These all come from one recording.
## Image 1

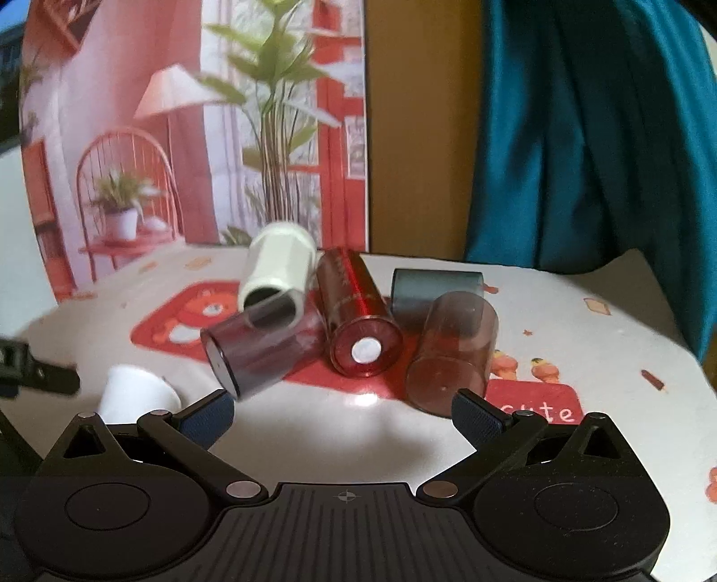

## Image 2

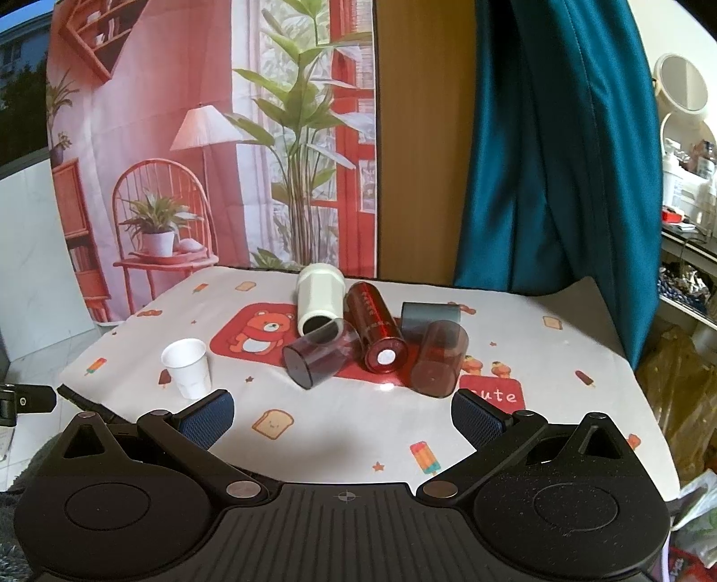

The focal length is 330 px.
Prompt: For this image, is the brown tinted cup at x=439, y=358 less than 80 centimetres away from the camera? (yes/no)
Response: Yes

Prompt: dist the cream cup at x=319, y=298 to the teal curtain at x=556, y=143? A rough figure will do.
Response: 47 centimetres

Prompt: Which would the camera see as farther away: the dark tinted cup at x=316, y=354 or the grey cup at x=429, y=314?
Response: It would be the grey cup.

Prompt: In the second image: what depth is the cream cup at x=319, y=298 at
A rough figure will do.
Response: I'd say 51 centimetres.

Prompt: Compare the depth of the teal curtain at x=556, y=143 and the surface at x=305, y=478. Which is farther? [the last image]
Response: It would be the teal curtain at x=556, y=143.

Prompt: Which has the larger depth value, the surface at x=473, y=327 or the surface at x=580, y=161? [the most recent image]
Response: The surface at x=473, y=327 is further away.

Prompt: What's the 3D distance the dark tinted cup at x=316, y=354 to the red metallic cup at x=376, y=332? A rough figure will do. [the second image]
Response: They're about 9 centimetres apart.

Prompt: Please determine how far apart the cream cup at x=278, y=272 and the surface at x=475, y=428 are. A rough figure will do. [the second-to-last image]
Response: My estimate is 26 centimetres.

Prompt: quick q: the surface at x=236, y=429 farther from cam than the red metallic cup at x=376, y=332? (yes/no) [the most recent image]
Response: No

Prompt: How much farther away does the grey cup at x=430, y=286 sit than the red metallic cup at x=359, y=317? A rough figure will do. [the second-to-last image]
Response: by 5 centimetres

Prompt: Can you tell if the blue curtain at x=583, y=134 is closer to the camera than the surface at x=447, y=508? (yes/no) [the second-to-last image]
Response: No

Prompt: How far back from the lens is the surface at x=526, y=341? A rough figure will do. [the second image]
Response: Close to 51 centimetres.

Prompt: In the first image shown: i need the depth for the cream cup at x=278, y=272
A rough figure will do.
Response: Roughly 33 centimetres from the viewpoint.

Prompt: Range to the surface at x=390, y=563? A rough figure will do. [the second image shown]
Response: Approximately 4 centimetres.

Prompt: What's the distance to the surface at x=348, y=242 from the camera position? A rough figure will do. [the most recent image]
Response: Looks like 93 centimetres.

